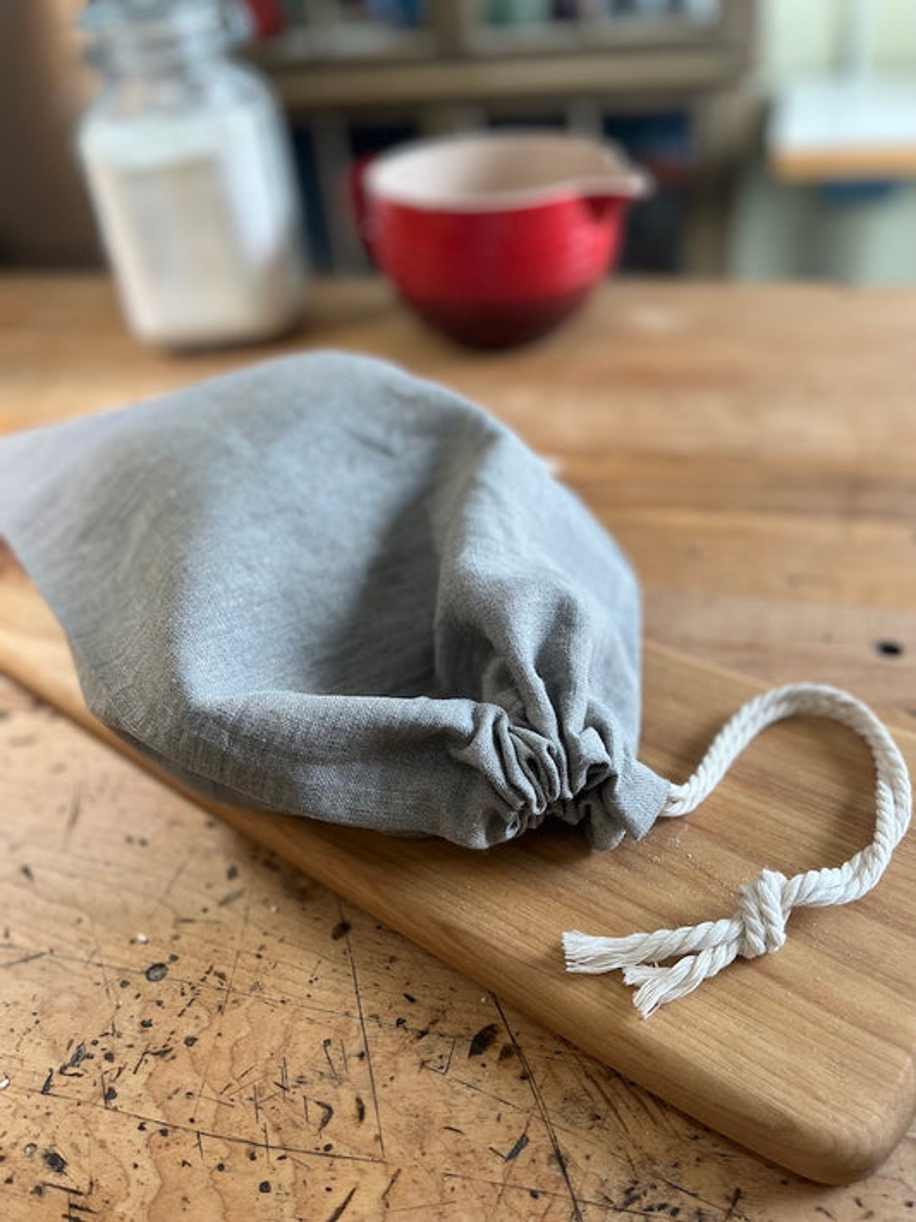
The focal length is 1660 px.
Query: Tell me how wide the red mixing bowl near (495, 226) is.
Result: ~200 millimetres
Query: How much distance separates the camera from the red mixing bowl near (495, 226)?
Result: ~1112 millimetres
